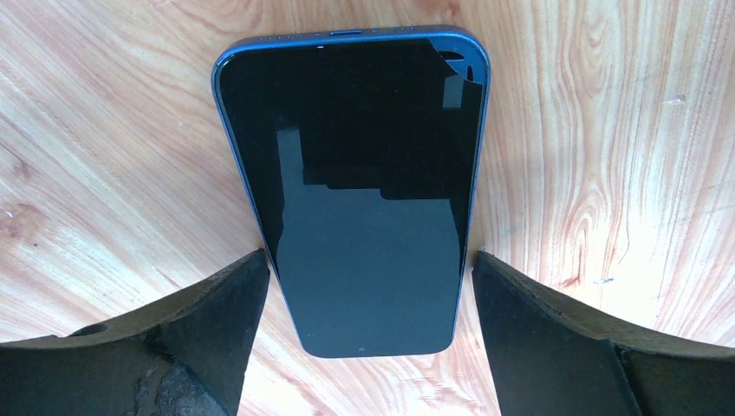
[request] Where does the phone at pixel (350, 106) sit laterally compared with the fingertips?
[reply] left by 0.005 metres
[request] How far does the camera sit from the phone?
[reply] 0.099 metres
